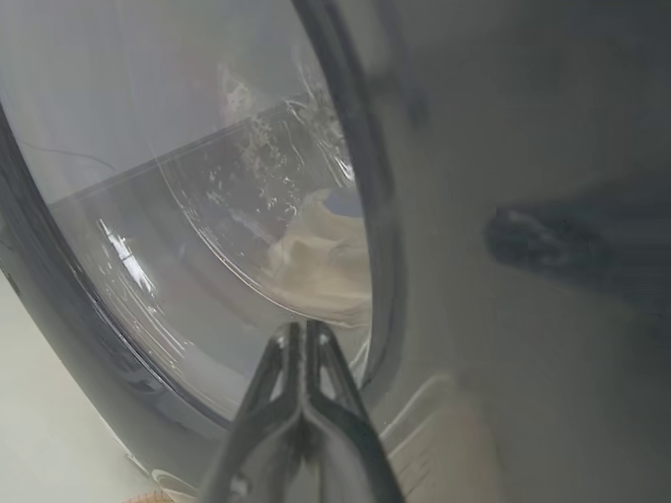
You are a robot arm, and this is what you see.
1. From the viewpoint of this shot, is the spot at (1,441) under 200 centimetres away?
Yep.
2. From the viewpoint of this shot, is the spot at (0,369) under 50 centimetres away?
Nope.
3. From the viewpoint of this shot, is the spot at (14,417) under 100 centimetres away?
Yep.
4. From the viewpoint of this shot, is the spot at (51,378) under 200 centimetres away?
Yep.
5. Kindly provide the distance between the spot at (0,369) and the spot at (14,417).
Roughly 12.6 centimetres in a straight line.
